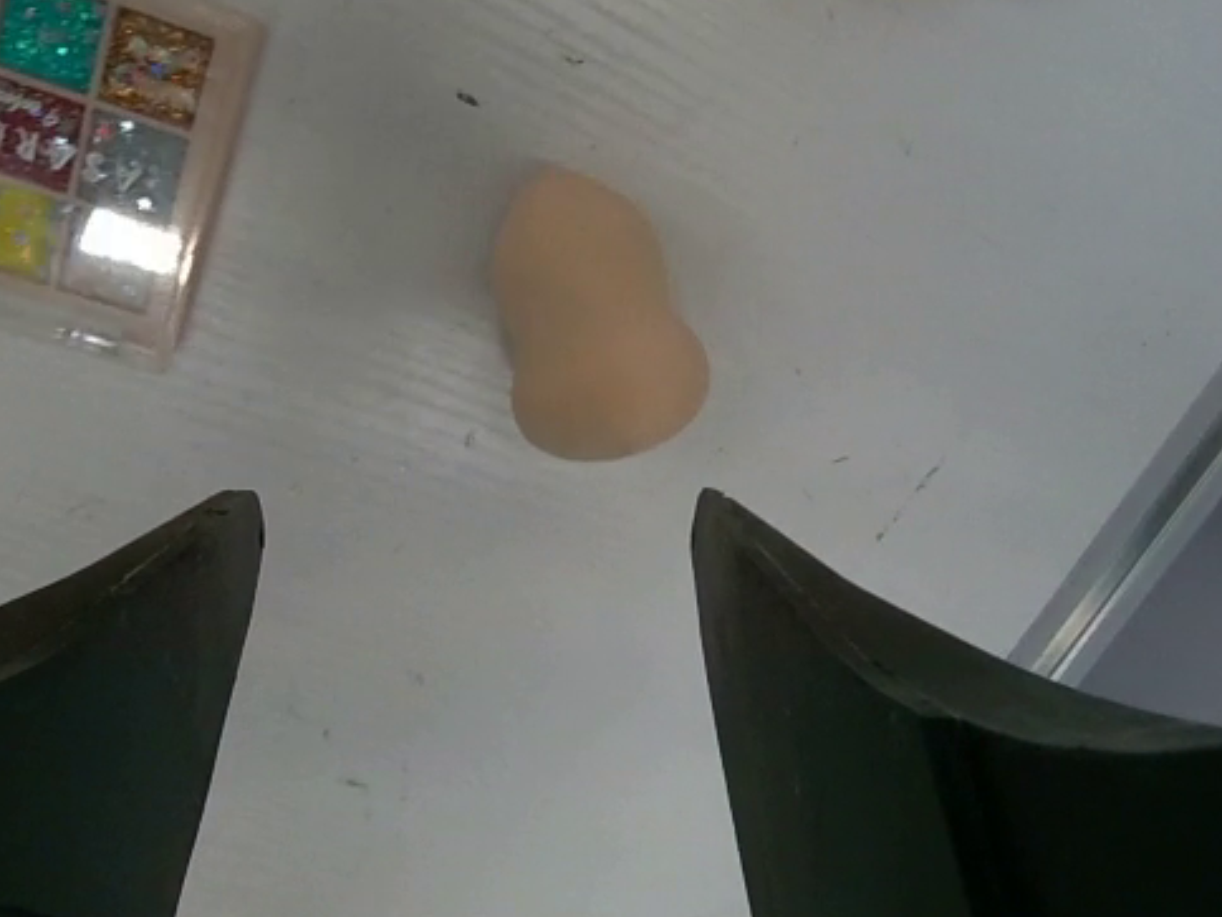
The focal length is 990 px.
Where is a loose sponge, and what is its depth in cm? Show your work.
Location: (592, 317)
Endpoints: (574, 173), (622, 457)
Size in pixels = sqrt((622 - 574)**2 + (457 - 173)**2) = 288 px
True size ~ 5.6 cm
Distance = focal length * true size / size in pixels = 990 * 5.6 / 288 = 19.2 cm
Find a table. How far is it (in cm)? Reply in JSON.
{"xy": [342, 438], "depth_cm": 21.9}
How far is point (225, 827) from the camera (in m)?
0.26
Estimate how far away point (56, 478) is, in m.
0.22
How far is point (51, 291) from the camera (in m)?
0.20
